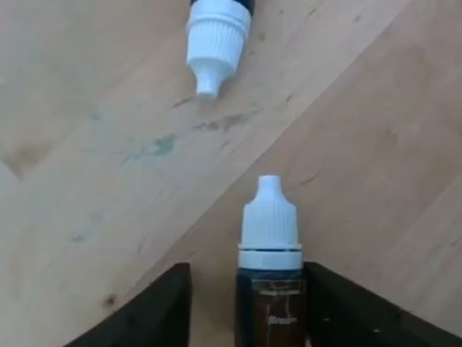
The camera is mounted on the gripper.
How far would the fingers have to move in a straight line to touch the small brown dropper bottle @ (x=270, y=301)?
14 mm
